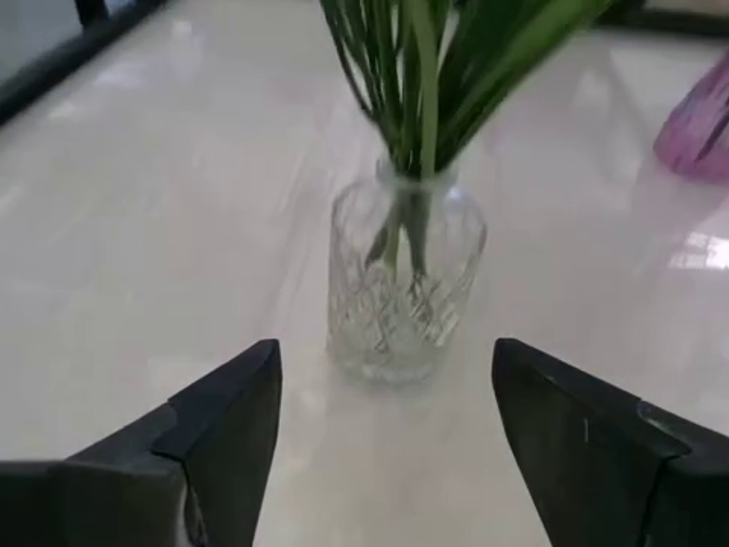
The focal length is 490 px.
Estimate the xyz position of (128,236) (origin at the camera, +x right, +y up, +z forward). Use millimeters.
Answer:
(-149, 23, 303)

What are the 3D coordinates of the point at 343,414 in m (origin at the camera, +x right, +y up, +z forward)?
(-0.010, -0.067, 0.233)

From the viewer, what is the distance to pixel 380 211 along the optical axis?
174 millimetres

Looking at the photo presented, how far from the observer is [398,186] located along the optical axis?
6.42 inches

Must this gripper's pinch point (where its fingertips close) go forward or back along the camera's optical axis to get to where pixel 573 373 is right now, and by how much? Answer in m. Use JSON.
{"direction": "back", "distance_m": 0.021}

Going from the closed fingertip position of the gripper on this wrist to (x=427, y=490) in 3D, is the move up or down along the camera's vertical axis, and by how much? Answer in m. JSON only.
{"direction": "down", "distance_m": 0.073}

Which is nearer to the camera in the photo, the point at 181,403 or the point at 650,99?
the point at 181,403

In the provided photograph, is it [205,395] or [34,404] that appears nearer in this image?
[205,395]

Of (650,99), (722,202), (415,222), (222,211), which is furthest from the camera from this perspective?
(650,99)

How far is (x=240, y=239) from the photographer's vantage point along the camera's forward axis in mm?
310

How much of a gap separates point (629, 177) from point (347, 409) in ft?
0.98

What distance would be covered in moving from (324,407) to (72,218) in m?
0.21

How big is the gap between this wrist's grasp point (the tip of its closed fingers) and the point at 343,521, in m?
0.12

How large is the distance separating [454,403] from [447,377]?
1.4 cm

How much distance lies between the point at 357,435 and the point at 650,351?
0.558 feet

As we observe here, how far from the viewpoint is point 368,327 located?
206 millimetres

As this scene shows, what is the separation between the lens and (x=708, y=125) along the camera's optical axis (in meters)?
0.38

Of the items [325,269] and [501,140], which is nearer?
[325,269]

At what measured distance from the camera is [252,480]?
3.29 inches

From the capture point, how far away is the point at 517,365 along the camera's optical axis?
0.09 meters

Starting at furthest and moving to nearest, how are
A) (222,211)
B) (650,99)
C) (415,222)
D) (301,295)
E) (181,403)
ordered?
(650,99), (222,211), (301,295), (415,222), (181,403)

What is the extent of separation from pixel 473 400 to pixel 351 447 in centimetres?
6.5

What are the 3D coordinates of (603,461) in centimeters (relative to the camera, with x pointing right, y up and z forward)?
(3.3, -2.6, 6.9)

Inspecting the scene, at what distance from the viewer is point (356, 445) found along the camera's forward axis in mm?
222

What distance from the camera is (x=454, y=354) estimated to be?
0.861 feet

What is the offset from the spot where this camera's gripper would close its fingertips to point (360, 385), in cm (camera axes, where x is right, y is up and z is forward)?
(-0.7, -3.5, 13.5)

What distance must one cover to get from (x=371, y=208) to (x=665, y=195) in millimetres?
302
